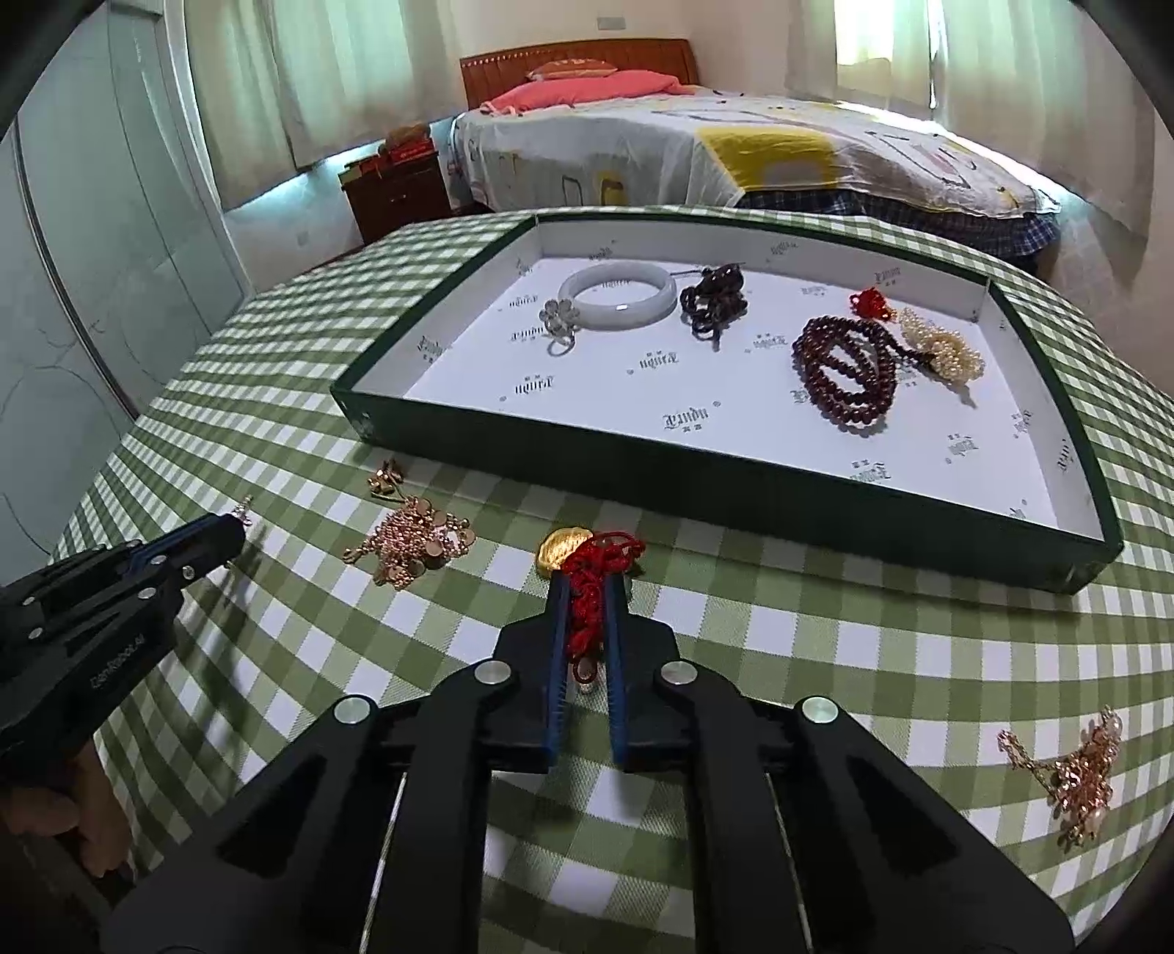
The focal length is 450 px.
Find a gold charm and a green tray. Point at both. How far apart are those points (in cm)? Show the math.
Gold charm: pixel (563, 547), depth ≈ 14.3 cm
Green tray: pixel (734, 481), depth ≈ 12.4 cm
Gap across the image ≈ 5.4 cm
Depth gap = 14.3 − 12.4 = 1.9 cm
Distance = √(gap across the image² + depth gap²) = √(5.4² + 1.9²) = 5.7 cm
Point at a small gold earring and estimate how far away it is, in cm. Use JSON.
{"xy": [386, 477], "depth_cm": 18.1}
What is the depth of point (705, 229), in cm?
25.7
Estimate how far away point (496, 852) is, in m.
0.087
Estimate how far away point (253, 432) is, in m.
0.231
